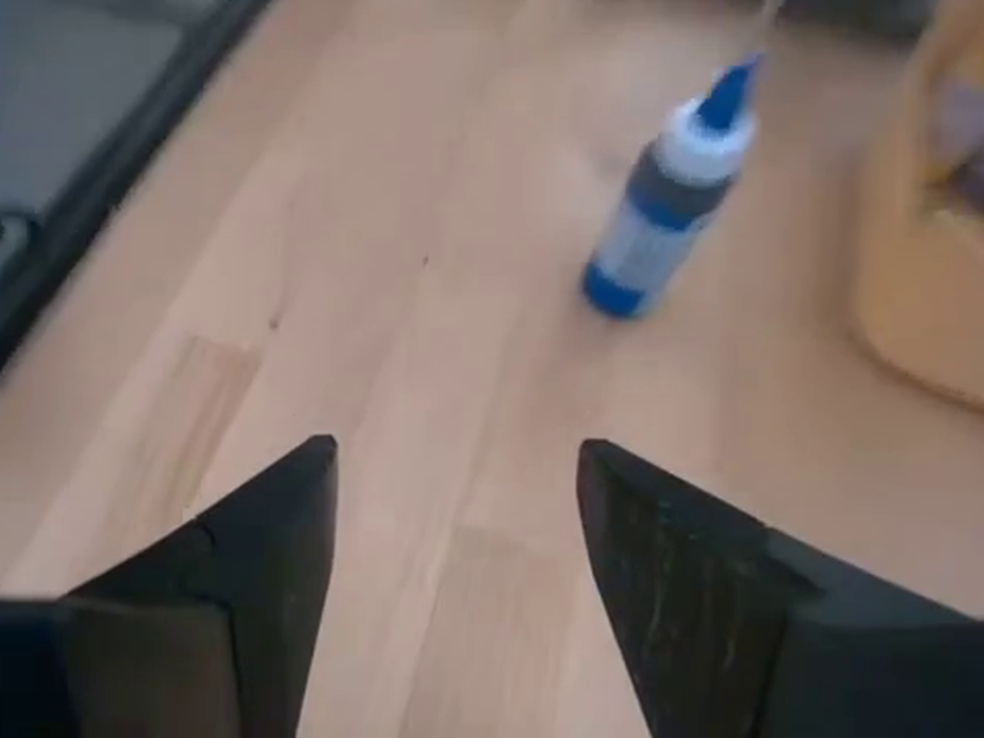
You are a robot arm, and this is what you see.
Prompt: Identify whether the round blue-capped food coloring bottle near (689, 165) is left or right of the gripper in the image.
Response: Right.

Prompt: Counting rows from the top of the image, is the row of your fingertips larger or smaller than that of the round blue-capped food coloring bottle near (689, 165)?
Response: The row number is larger for the fingertips.

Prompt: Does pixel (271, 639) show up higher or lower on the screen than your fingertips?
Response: Pixel (271, 639) is lower in the image.

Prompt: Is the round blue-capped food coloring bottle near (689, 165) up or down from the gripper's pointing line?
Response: It's up.

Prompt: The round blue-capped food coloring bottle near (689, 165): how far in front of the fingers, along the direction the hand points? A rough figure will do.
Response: About 0.15 meters, forward only.

